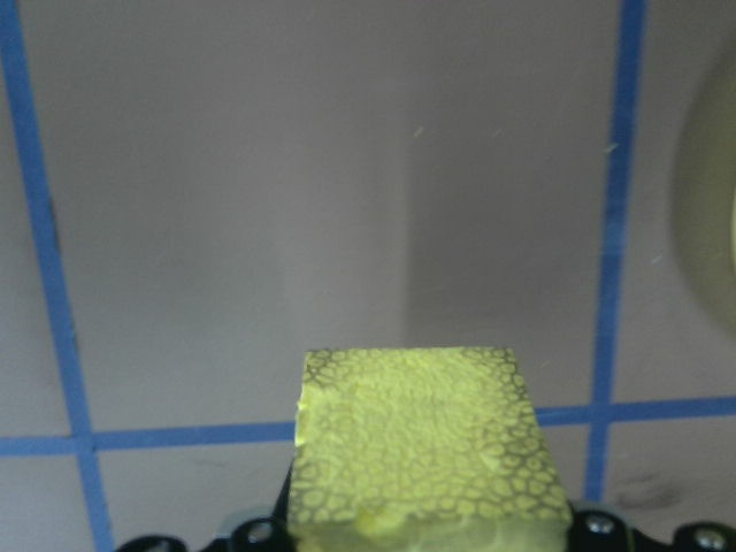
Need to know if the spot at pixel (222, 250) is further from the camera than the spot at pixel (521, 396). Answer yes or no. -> yes
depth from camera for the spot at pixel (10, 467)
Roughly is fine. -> 26cm
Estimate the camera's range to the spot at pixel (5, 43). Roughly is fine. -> 21cm
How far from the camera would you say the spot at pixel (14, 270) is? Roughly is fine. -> 23cm
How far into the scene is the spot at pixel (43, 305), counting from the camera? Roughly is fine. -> 23cm
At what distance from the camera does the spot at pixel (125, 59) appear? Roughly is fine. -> 21cm
